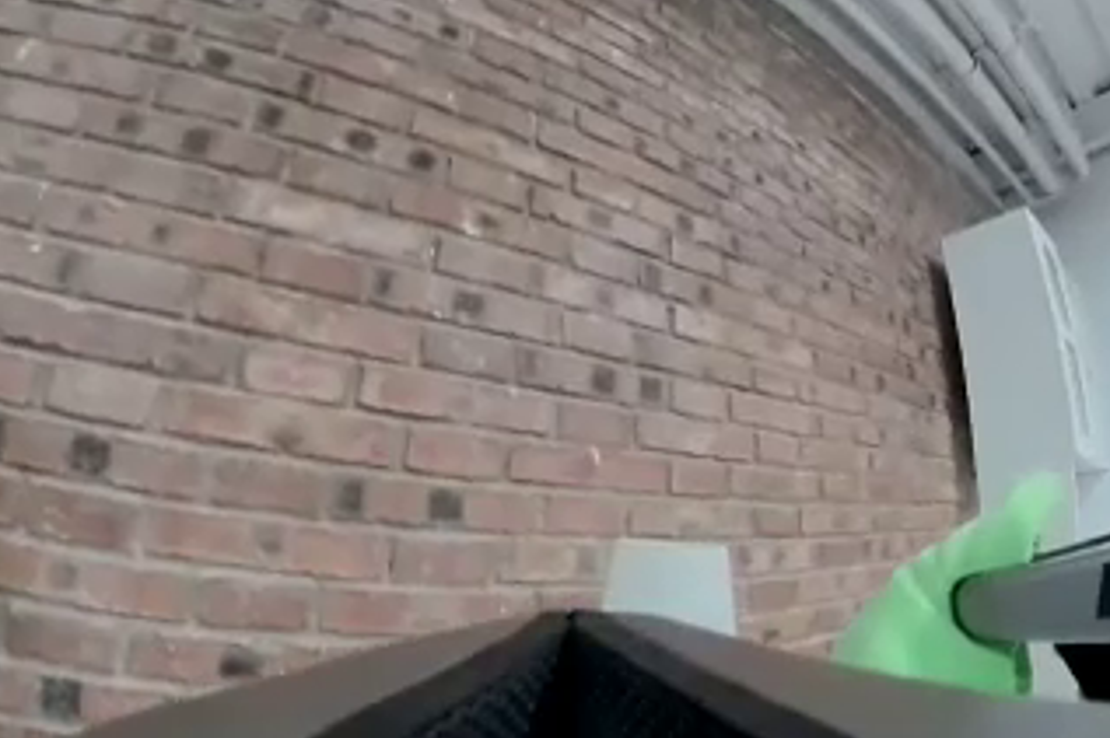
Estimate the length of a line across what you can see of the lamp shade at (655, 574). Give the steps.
Actual size ~ 12.8 cm
Opposite edges: (606, 564), (736, 591)
Apparent size = sqrt((736 - 606)**2 + (591 - 564)**2) = 133 px
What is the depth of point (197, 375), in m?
0.46
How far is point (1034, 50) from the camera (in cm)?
170.0
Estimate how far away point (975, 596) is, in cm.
16.6
